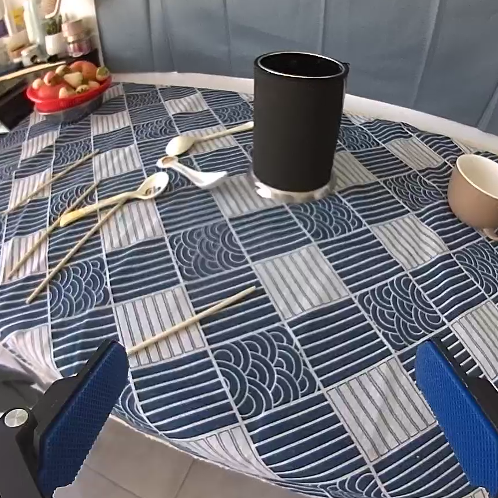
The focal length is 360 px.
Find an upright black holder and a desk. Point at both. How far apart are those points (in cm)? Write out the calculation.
Upright black holder: pixel (296, 125), depth ~ 37.0 cm
Desk: pixel (385, 379), depth ~ 27.9 cm
Gap across the image ~ 25.5 cm
Depth gap = 37.0 - 27.9 = 9.1 cm
Distance = sqrt(gap across the image**2 + depth gap**2) = sqrt(25.5**2 + 9.1**2) = 27.1 cm
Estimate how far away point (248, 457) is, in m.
0.237
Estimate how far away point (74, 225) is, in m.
0.401
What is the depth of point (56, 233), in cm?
39.1
